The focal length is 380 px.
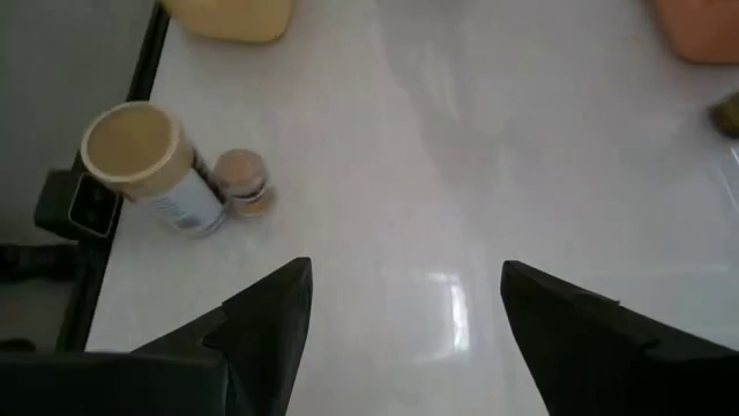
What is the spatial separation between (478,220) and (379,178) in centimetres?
10.0

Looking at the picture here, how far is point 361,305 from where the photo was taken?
305 mm

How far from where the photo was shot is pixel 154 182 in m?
0.22

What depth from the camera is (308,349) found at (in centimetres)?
29.0

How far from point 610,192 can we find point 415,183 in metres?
0.19

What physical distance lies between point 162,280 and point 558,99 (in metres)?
0.43

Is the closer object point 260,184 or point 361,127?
point 260,184

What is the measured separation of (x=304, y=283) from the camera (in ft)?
0.31

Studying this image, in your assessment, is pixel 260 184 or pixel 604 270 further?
pixel 604 270

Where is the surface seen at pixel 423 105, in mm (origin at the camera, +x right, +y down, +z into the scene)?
(50, -108, 387)

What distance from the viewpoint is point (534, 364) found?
0.294ft

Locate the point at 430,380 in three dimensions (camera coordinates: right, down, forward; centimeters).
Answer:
(4.2, 13.3, 28.7)

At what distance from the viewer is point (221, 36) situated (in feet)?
1.28

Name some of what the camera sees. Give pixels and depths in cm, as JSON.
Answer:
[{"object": "tan-lidded jar", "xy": [148, 164], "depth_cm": 22.7}, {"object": "small grey-topped jar", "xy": [244, 183], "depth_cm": 28.2}]

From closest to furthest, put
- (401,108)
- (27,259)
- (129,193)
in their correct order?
(129,193), (401,108), (27,259)

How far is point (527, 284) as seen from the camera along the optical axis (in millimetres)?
91

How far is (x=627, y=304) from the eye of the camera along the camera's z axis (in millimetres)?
320

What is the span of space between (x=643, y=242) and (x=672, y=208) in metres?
0.05
